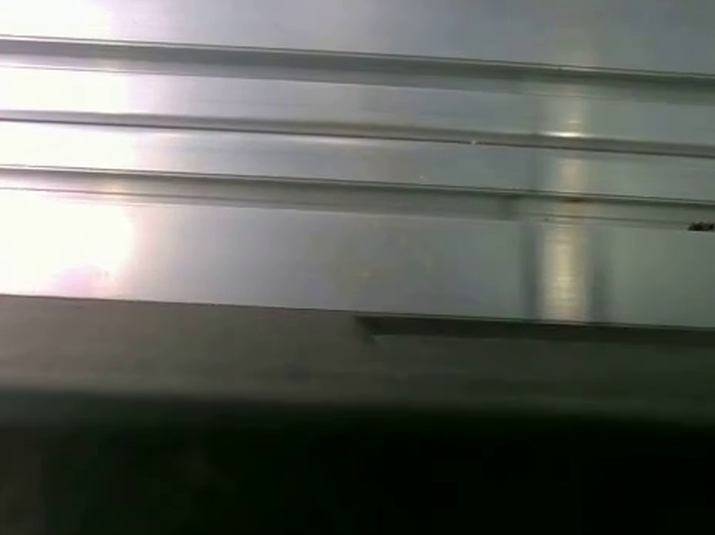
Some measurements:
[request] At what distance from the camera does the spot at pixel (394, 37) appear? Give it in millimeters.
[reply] roughly 195 mm
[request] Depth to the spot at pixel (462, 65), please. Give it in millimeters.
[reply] roughly 196 mm
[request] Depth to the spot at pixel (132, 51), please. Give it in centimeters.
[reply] roughly 19.5 cm
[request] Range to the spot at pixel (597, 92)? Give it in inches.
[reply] roughly 7.8 in
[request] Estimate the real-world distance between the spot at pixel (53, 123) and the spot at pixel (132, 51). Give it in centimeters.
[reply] roughly 3.4 cm
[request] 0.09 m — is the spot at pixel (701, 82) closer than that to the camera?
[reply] no
